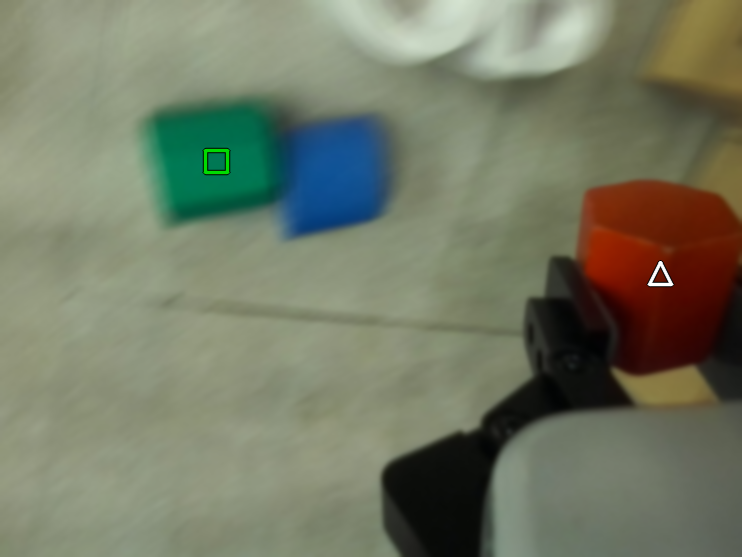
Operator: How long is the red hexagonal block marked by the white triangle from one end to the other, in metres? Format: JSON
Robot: {"answer_m": 0.052}
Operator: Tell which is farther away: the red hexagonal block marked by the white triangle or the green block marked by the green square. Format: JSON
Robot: {"answer": "green block"}
